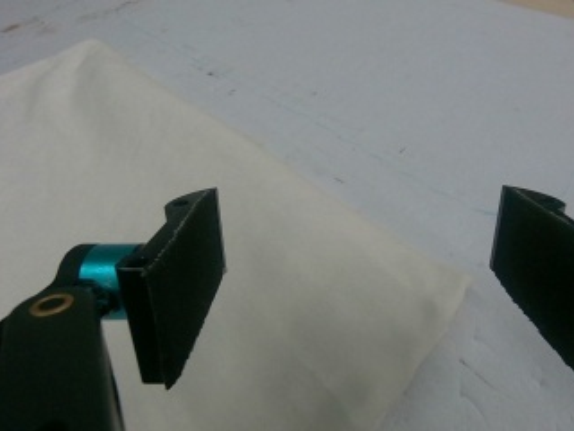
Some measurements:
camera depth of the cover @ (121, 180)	21.8 centimetres
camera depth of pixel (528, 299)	8.7 centimetres
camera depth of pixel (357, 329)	14.6 centimetres
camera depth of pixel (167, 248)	7.8 centimetres
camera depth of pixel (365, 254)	16.7 centimetres
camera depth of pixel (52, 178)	23.0 centimetres
